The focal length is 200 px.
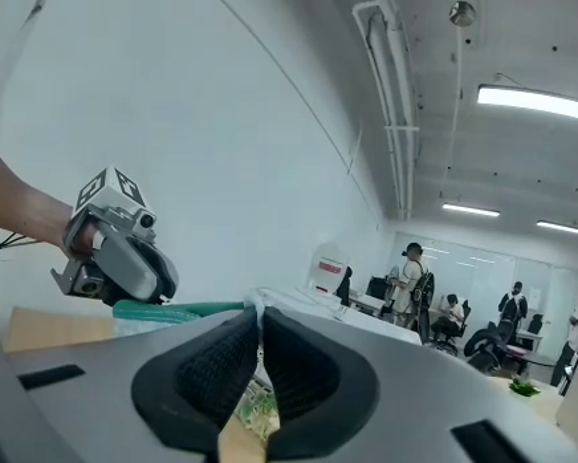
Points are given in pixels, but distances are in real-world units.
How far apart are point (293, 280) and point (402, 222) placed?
433.1 cm

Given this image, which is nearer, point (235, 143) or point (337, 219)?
point (235, 143)

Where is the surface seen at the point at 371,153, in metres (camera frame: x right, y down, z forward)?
(1.284, -1.156, 2.833)

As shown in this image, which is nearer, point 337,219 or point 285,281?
point 285,281

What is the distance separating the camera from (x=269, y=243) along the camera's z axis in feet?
4.193

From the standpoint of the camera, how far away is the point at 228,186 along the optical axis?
908mm

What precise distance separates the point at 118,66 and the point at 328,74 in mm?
1626

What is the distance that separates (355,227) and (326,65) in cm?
204.1

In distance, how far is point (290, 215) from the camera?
140.3 centimetres

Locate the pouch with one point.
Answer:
(179, 311)

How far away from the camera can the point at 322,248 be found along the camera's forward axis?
1853 millimetres

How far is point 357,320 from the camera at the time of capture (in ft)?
1.769

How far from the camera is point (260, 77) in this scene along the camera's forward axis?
882 millimetres

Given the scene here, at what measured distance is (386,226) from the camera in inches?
199.51

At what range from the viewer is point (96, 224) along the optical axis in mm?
153

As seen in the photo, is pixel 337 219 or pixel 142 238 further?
pixel 337 219

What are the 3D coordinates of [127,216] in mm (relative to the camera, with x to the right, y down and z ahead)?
(-188, -13, 189)

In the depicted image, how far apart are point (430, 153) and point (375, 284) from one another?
10.042 feet
